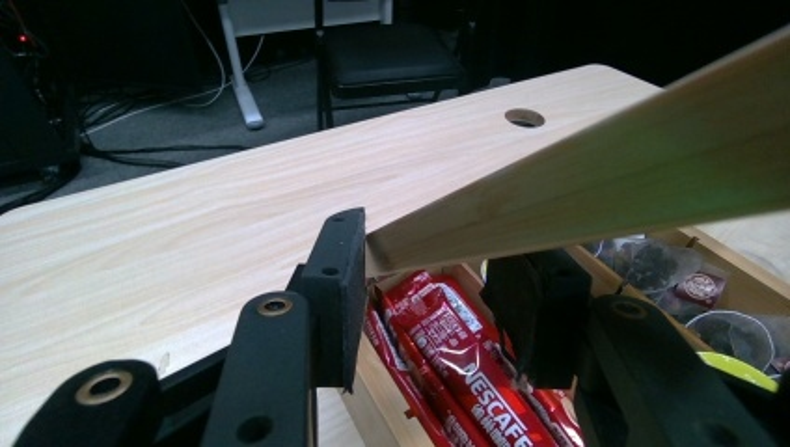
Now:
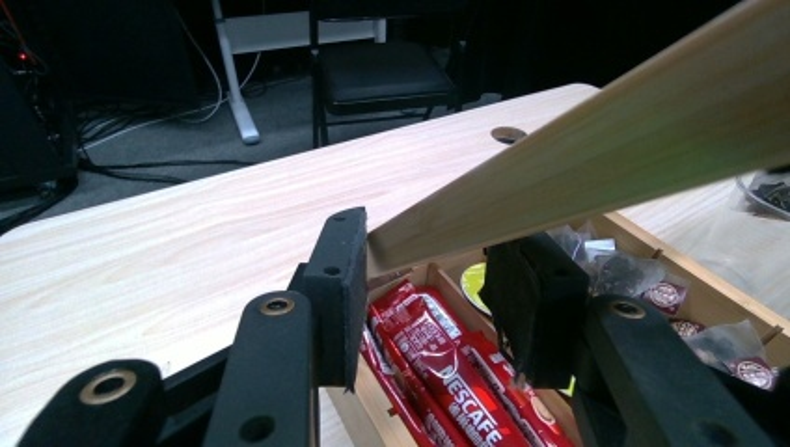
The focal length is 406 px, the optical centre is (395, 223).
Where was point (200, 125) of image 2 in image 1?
[203, 110]
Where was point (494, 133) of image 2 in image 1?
[508, 115]
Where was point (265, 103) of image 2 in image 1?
[269, 87]
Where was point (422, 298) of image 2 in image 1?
[439, 288]
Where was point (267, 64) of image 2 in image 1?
[271, 47]
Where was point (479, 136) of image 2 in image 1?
[492, 118]
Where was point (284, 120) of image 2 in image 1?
[288, 104]
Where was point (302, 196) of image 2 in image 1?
[308, 180]
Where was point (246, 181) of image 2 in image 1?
[250, 164]
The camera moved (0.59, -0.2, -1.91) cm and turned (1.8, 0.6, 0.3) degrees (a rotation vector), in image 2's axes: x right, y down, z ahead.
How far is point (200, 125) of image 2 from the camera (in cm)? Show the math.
In image 1: (203, 110)
Lens distortion: small
With the camera's turn undone = (203, 110) rotated by (-1.8, -0.6, -0.3) degrees = (199, 124)
Shift in x = 199 - 200 = -1 px, too small to triangulate
Depth by eye ≈ 182.2 cm
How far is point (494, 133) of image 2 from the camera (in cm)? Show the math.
In image 1: (508, 115)
Lens distortion: small
With the camera's turn undone = (508, 115) rotated by (-1.8, -0.6, -0.3) degrees = (502, 128)
Shift in x = 502 - 494 = 8 px, too small to triangulate
Depth by eye ≈ 53.9 cm
